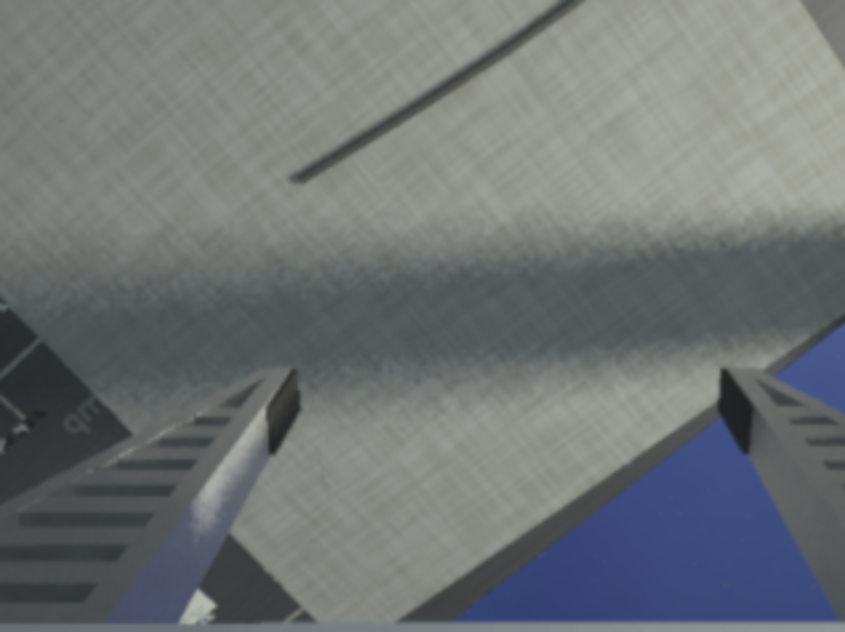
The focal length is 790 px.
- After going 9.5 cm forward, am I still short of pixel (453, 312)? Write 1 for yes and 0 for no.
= 1
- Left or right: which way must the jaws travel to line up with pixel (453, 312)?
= left
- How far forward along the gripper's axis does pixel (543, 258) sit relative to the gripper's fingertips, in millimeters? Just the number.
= 213
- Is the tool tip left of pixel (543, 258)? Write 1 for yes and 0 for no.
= 1
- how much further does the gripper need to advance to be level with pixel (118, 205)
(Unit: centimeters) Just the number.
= 21.1
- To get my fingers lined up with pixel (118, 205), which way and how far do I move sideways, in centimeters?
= left by 16.9
